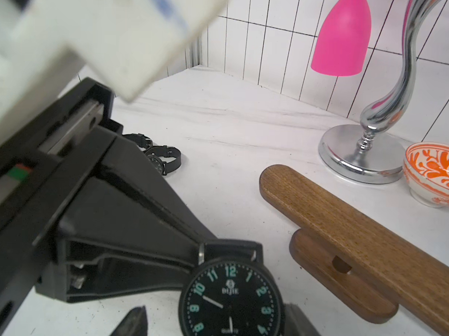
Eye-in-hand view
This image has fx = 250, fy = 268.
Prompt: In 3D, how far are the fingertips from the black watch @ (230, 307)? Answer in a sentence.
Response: The distance separating the black watch @ (230, 307) from the fingertips is 0.013 m.

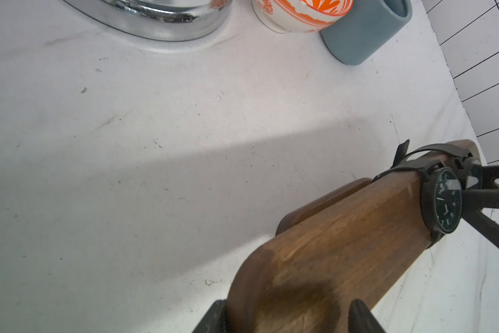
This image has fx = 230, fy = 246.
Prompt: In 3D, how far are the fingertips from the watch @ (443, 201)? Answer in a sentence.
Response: The distance separating the watch @ (443, 201) from the fingertips is 0.117 m.

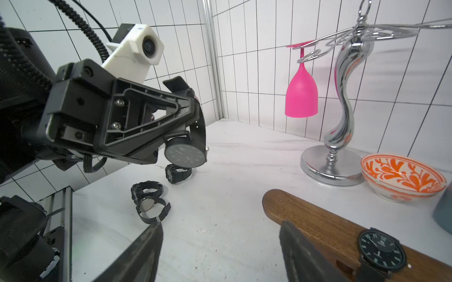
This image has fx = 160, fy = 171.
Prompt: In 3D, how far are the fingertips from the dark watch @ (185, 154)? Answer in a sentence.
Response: The distance separating the dark watch @ (185, 154) from the fingertips is 0.079 m.

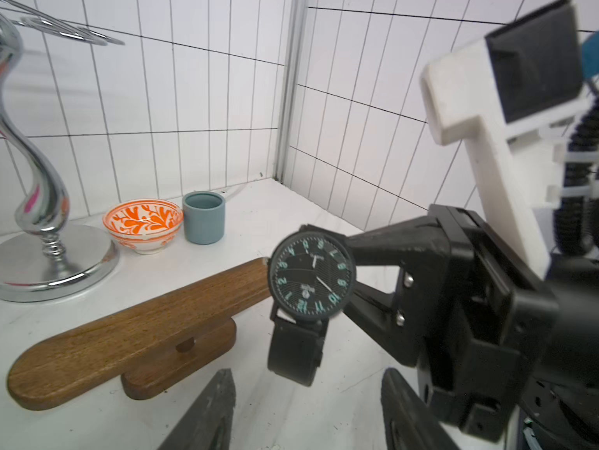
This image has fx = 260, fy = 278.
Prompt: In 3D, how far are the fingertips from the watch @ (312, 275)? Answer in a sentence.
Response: The distance separating the watch @ (312, 275) from the fingertips is 0.037 m.

